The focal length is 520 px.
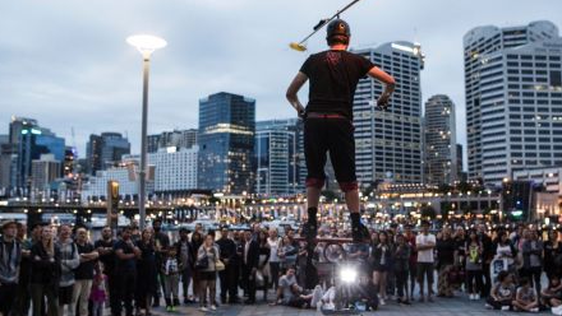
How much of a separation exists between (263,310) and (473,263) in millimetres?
6408

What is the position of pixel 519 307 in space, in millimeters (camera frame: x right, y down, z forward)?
(6020, 3793, 12506)

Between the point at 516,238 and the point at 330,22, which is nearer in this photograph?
the point at 330,22

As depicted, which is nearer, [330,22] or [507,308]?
[330,22]

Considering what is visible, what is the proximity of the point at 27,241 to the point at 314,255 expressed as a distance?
809 cm

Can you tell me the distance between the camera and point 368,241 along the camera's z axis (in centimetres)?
442

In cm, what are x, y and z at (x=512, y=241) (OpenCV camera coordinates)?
(739, 266, 1585)

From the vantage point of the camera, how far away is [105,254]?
12.0m

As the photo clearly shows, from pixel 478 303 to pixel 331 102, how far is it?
461 inches

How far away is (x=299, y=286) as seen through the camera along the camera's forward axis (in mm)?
14102

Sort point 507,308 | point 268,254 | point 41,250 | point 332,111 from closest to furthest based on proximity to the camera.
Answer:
point 332,111 → point 41,250 → point 507,308 → point 268,254

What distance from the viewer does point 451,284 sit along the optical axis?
50.6ft

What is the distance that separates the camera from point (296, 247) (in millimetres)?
15319

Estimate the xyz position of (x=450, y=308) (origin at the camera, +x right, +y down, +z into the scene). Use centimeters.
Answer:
(438, 391, 1295)

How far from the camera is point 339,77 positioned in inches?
173

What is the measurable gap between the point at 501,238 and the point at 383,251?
3711mm

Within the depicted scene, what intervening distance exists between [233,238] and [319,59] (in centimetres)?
1141

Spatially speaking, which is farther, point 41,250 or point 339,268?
point 41,250

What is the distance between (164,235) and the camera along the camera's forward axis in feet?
47.0

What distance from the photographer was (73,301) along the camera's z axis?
37.3 feet

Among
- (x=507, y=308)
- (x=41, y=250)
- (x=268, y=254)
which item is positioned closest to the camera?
(x=41, y=250)

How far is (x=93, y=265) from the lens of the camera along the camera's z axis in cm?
1182

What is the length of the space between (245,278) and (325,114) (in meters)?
11.3
